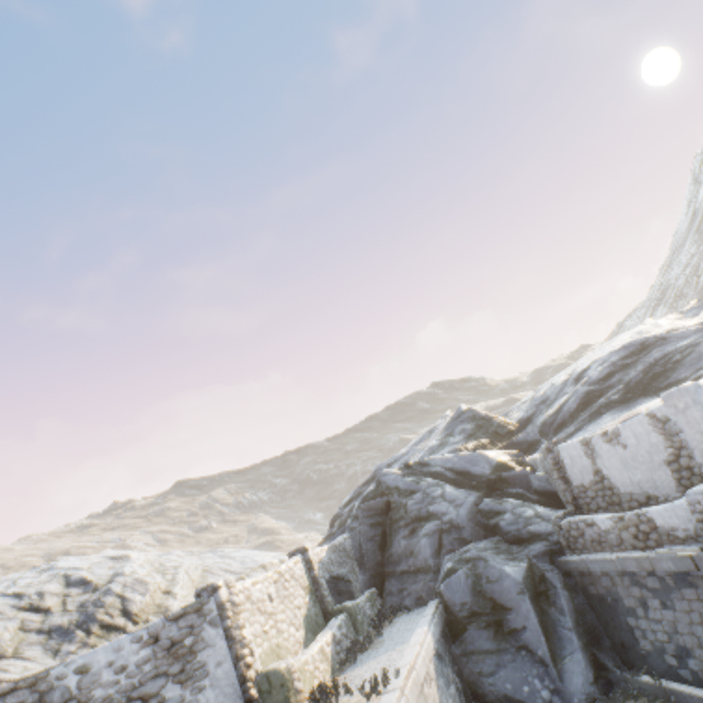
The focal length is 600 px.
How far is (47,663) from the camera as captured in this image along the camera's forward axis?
1698 cm

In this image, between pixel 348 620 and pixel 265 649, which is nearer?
pixel 265 649

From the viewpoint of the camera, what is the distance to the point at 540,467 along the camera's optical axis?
21944 millimetres

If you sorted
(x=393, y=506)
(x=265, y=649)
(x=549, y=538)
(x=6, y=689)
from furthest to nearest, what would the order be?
(x=393, y=506) > (x=549, y=538) > (x=265, y=649) > (x=6, y=689)

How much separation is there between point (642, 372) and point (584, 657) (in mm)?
15253

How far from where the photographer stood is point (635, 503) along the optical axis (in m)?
15.8

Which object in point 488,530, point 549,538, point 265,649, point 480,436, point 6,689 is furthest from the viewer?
point 480,436

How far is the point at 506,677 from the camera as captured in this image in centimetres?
1640

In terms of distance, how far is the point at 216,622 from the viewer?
13.1 metres

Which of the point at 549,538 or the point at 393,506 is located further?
the point at 393,506

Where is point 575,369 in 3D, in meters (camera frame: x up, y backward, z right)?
(-1.06, -33.03, 12.59)

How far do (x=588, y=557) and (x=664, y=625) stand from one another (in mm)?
2672

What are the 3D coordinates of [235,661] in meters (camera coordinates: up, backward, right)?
(-6.61, -12.88, -2.45)

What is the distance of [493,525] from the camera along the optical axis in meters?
19.6

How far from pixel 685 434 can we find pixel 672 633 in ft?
15.5

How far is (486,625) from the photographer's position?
1742cm

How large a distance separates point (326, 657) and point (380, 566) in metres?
7.17

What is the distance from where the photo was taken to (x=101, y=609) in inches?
759

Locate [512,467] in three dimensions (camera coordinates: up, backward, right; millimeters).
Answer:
(-4437, -22423, 6104)

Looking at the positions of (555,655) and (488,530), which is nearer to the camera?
(555,655)

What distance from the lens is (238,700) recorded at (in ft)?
41.5

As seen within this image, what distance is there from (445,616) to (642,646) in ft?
18.5

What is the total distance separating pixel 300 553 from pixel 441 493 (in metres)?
5.50
